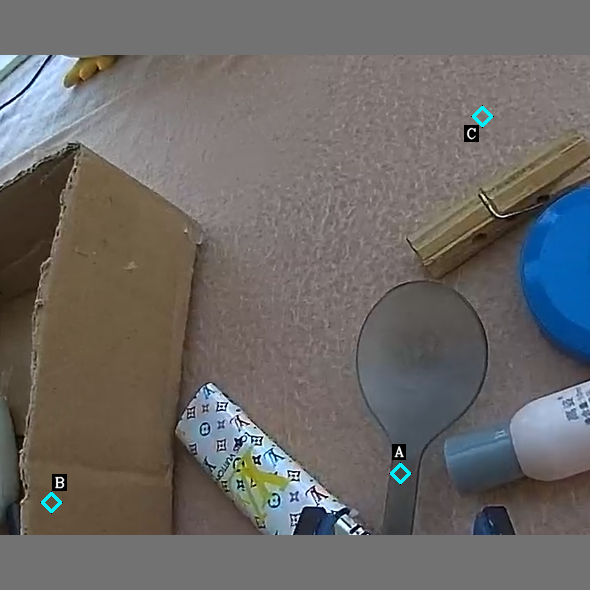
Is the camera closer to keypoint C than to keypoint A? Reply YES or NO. NO
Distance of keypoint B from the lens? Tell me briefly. It's about 12.9 cm away.
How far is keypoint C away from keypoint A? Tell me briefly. Around 11.8 cm.
